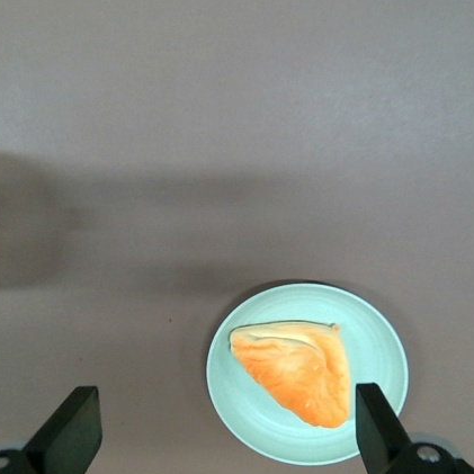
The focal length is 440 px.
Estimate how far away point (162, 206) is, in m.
0.435
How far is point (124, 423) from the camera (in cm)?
48.7
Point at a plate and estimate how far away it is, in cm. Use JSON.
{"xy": [260, 423], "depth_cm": 46.1}
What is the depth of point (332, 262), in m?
0.429
